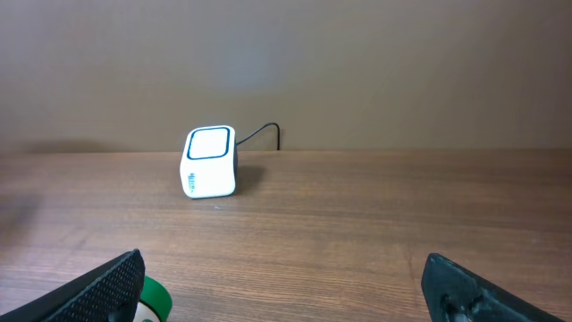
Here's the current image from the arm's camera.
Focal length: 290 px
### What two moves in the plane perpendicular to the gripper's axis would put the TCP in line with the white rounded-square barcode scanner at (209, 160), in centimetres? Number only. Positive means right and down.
[-12.5, 13.0]

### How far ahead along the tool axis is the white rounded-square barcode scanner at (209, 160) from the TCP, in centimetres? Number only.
36.7

